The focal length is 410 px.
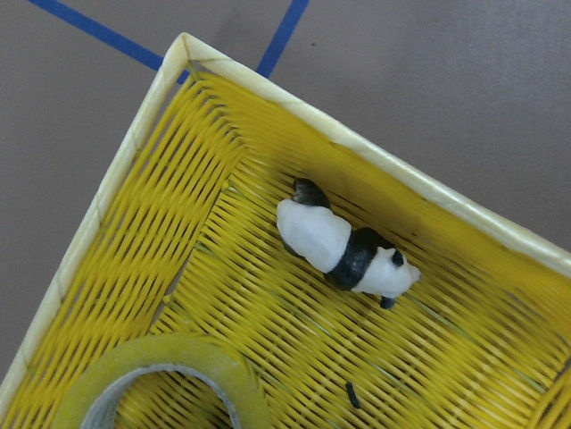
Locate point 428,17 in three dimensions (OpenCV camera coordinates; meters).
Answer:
(0.085, -0.115, 0.243)

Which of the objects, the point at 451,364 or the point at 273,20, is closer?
the point at 451,364

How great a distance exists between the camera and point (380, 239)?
222mm

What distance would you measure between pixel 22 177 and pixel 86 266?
12.6 cm

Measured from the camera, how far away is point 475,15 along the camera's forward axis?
0.24m

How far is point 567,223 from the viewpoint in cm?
23.0

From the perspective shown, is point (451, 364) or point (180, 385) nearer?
point (451, 364)

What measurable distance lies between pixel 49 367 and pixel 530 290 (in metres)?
0.26

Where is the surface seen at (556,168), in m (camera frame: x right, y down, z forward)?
(0.152, -0.025, 0.231)

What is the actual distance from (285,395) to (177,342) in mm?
80

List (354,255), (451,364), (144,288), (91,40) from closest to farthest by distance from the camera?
(354,255), (451,364), (144,288), (91,40)

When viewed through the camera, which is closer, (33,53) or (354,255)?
(354,255)

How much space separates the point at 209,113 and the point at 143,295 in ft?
0.39

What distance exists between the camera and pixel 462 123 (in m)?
0.24

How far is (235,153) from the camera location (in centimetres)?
25.2

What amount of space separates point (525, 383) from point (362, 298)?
9.7 centimetres

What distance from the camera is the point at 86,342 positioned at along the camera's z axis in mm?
244

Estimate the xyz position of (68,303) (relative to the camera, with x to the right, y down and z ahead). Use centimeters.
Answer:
(-11.8, 4.9, 22.3)

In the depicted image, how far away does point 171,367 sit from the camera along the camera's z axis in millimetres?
215

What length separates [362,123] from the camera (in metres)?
0.25

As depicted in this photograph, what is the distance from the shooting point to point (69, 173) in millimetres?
290

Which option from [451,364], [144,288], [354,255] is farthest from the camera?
[144,288]

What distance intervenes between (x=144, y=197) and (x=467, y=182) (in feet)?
0.60
